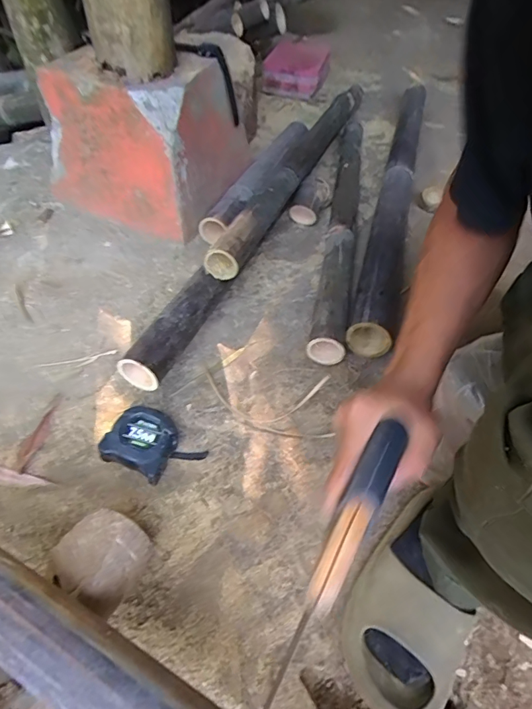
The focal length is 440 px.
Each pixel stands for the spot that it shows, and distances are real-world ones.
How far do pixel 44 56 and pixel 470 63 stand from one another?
768mm

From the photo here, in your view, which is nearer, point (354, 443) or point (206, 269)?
point (354, 443)

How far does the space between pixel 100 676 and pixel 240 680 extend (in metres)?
0.172

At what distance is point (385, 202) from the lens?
0.862 meters

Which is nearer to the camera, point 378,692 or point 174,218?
point 378,692

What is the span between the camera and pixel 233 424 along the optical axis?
61.1cm

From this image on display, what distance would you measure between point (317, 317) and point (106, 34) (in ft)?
1.803

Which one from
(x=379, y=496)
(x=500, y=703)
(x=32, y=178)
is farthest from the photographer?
(x=32, y=178)

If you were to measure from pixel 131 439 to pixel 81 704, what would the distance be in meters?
0.284

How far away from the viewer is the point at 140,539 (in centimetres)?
45.1

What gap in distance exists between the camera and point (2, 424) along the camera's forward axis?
1.938 ft

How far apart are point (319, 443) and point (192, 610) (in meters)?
0.246

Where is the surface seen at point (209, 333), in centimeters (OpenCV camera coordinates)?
(-9.2, -3.5, 71.9)

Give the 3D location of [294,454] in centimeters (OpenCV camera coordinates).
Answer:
(3.7, 13.2, 58.2)

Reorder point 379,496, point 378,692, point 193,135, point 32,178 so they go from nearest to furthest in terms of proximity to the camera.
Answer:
point 379,496 < point 378,692 < point 193,135 < point 32,178

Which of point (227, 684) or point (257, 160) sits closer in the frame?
point (227, 684)

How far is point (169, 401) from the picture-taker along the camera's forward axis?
0.636 metres

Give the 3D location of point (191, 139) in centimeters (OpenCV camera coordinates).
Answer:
(-12.9, -37.3, 77.1)

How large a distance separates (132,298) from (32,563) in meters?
0.428

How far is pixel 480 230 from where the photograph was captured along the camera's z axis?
1.188 feet

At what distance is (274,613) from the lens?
1.523 ft

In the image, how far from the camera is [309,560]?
19.73 inches

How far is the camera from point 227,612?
0.466 m
